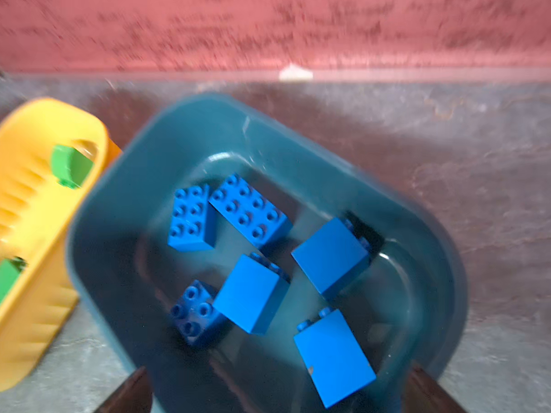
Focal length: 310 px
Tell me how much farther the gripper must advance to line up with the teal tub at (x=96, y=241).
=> About 5.7 inches
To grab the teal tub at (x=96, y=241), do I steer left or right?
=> Left
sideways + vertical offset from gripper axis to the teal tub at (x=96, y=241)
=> 5.3 inches to the left; 1.6 inches down
